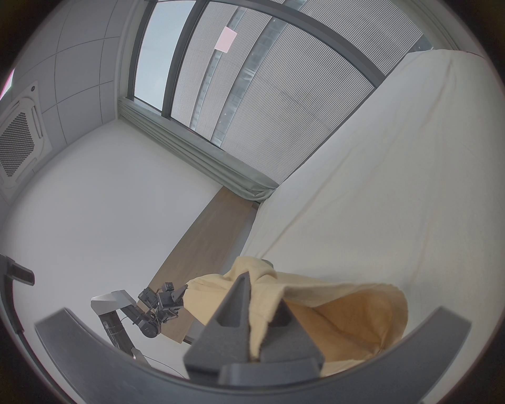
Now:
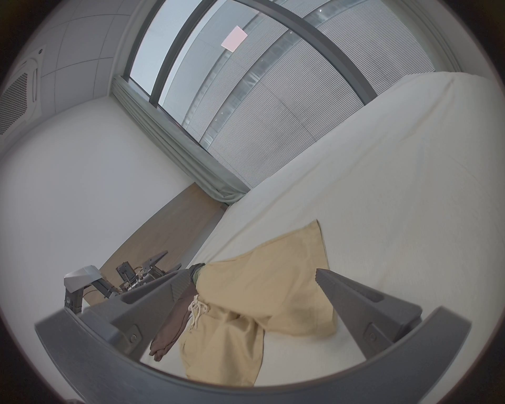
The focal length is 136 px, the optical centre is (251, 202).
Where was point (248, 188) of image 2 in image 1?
[277, 184]
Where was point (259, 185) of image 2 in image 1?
[289, 179]
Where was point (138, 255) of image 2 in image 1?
[185, 265]
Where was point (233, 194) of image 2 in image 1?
[263, 191]
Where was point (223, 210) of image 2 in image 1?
[255, 208]
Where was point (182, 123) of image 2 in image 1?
[200, 131]
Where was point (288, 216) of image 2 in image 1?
[339, 202]
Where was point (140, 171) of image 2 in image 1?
[169, 184]
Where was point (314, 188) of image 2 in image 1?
[355, 175]
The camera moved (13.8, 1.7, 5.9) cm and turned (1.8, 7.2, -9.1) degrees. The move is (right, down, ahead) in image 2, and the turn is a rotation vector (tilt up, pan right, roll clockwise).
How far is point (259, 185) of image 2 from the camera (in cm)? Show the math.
Same point in image 1: (289, 179)
Lens distortion: small
Corrected for the turn = (289, 179) rotated by (-1.8, -7.2, 9.1) degrees = (274, 189)
Disparity in x = 274 - 259 = 15 px
Pixels from centre = 274 - 251 = 23 px
Depth = (focal length * move right - pixels from centre * move ahead) / disparity = (136 * 13.8 - 23 * 5.9) / 15 = (1876.8 - 135.7) / 15 = 1741.1 / 15 = 116.1 cm
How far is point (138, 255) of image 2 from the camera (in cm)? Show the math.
Same point in image 1: (185, 265)
Lens distortion: too large to triangulate
Depth ~ 77.2 cm
